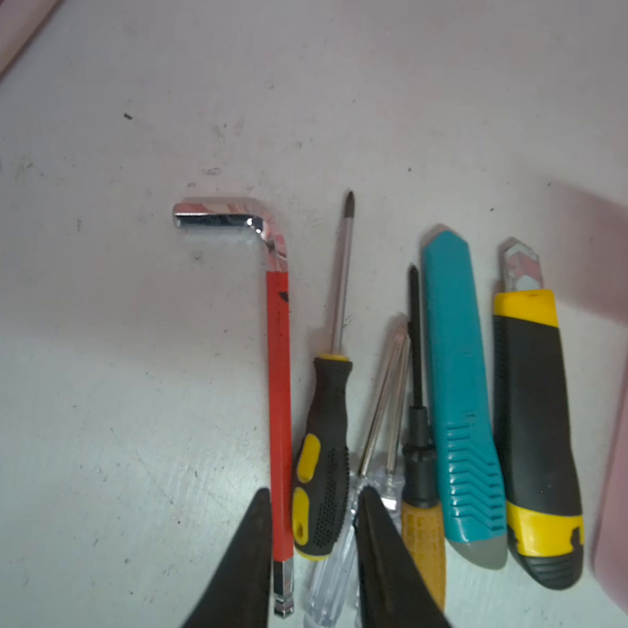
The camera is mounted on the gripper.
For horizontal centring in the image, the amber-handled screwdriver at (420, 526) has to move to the left.
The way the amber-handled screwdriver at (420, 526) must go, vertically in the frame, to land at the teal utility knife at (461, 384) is up.
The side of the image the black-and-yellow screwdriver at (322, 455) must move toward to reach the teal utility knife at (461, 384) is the right.
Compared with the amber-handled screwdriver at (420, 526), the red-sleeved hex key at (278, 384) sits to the left in the photo.
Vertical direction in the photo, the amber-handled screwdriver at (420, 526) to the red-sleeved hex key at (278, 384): up.
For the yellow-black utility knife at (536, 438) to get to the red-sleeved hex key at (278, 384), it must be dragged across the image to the left.
